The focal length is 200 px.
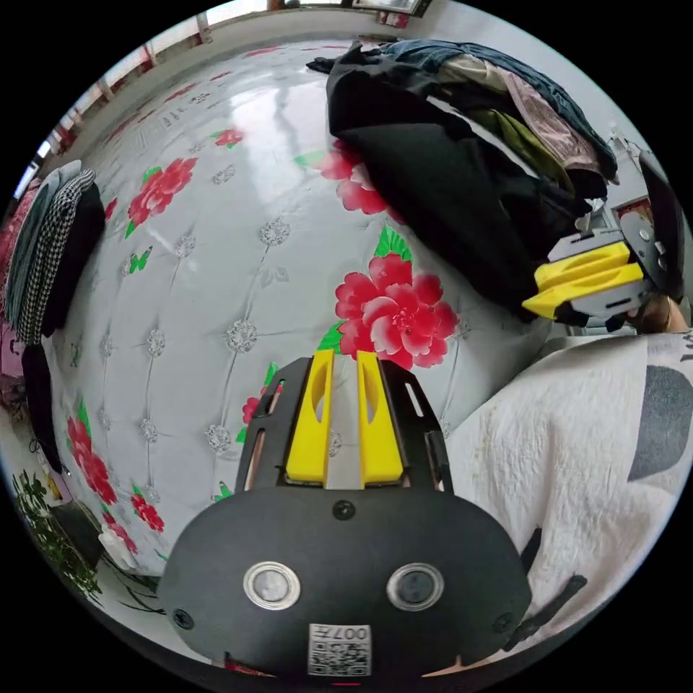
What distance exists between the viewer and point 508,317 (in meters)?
0.26
